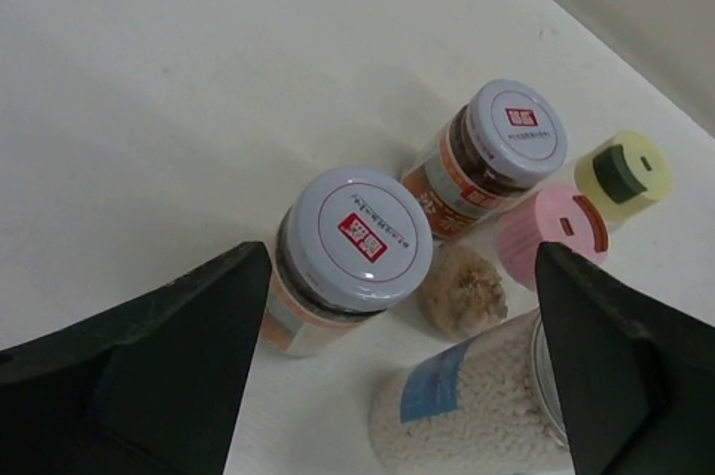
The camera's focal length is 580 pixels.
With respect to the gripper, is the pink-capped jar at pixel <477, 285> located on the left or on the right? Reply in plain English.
That's right.
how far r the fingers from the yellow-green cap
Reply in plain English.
21.2 centimetres, roughly.
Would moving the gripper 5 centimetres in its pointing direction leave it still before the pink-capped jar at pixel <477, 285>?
Yes.
